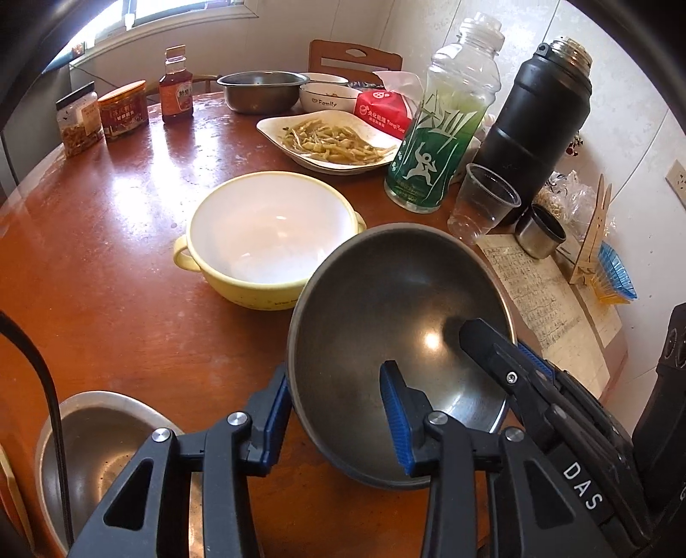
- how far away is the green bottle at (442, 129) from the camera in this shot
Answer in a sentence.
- It's about 18.6 cm away.
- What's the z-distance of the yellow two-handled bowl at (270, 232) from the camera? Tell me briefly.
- Close to 19.2 cm.
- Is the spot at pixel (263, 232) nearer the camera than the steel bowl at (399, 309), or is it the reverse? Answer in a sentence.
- The steel bowl at (399, 309) is closer.
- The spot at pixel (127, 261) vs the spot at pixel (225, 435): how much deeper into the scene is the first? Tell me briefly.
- Something like 10.2 cm.
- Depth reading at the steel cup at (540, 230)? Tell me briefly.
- 25.0 cm or so.
